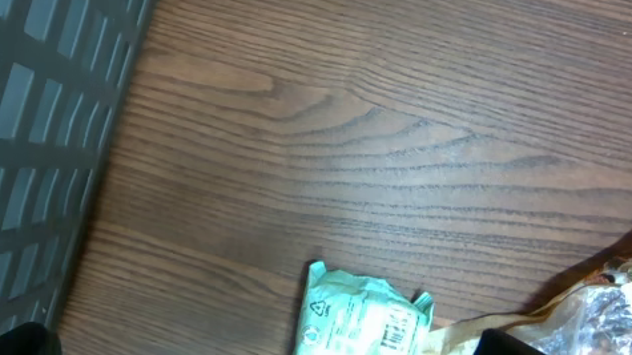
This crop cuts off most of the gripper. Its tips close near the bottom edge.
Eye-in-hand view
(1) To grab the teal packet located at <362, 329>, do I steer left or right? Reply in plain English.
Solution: Horizontally, the teal packet located at <362, 329> is offset from the gripper to the right.
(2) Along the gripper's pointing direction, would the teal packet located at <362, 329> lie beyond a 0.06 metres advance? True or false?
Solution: true
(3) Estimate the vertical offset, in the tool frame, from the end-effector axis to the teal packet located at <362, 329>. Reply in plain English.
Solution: The TCP, moving up or down in gripper coordinates to center on the teal packet located at <362, 329>, needs to go 0.112 metres down.
